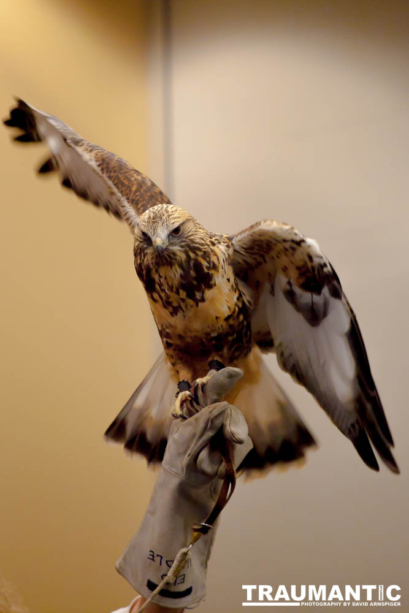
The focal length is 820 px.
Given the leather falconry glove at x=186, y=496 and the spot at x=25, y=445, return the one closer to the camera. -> The leather falconry glove at x=186, y=496 is closer.
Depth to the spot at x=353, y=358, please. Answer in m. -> 1.119 meters from the camera.
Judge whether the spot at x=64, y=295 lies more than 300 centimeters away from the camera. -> No.
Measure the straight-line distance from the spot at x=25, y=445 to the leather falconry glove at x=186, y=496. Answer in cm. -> About 45.3 centimeters.
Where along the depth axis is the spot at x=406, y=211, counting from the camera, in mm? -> Close to 1467 millimeters.
